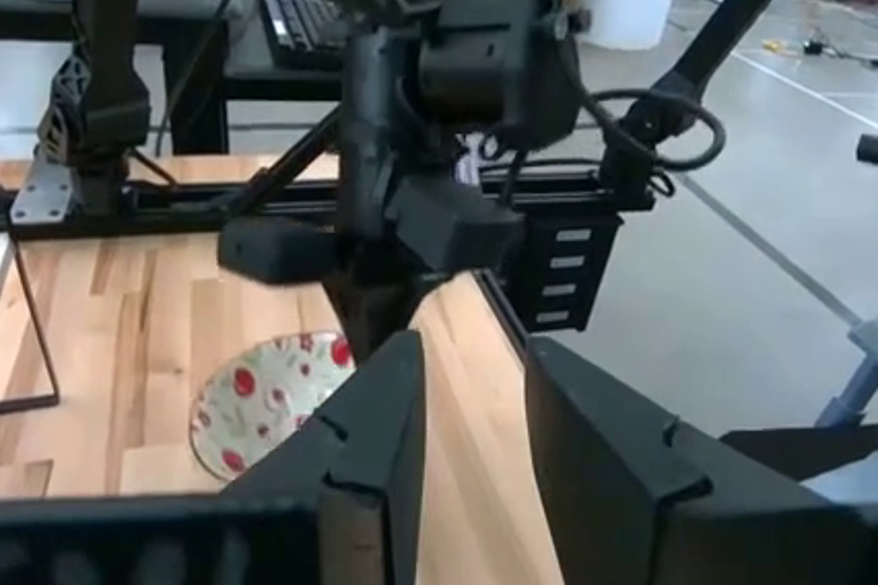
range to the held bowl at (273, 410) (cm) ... 49.4
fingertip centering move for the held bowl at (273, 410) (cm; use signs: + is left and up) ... (+12.1, -22.6)
